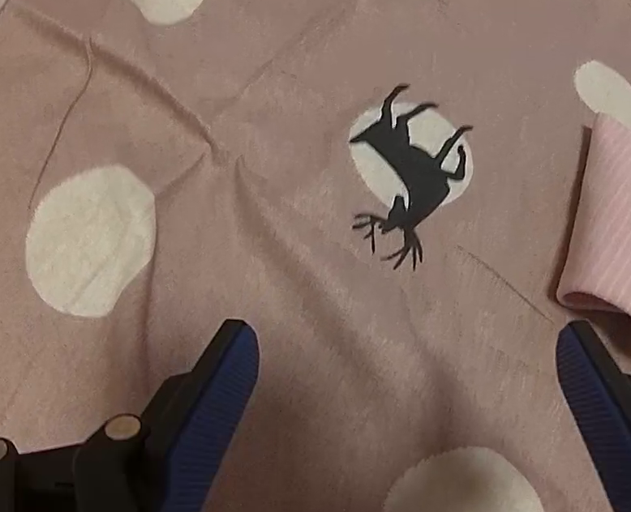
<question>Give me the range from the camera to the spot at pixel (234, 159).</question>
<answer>approximately 235 millimetres</answer>
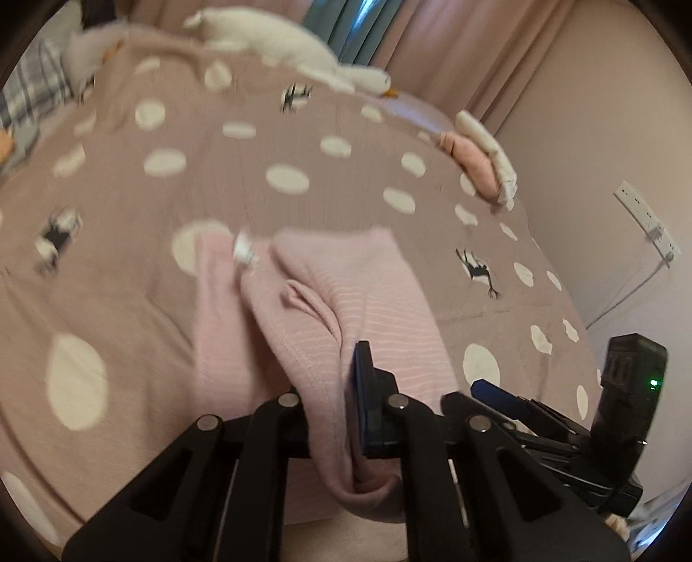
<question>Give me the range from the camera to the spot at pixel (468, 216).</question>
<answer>approximately 549 millimetres</answer>
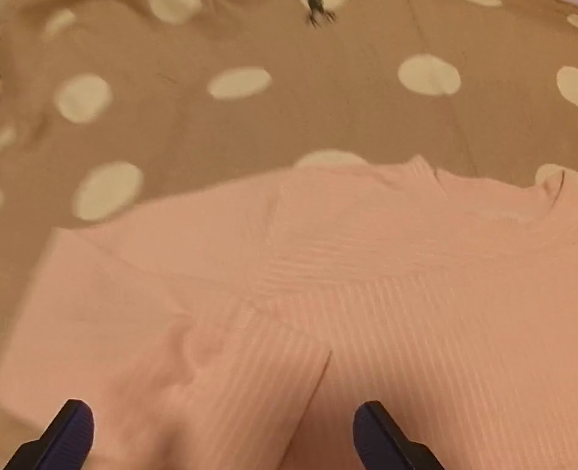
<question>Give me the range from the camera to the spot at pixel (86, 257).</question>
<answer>approximately 259 millimetres</answer>
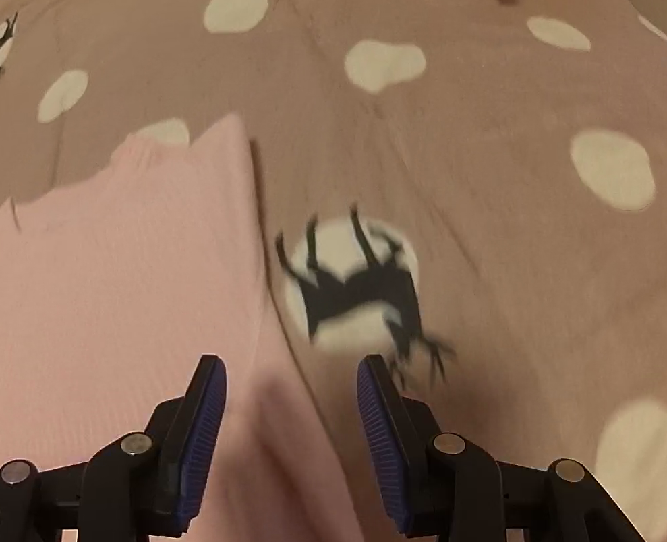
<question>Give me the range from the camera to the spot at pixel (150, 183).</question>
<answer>approximately 247 millimetres</answer>
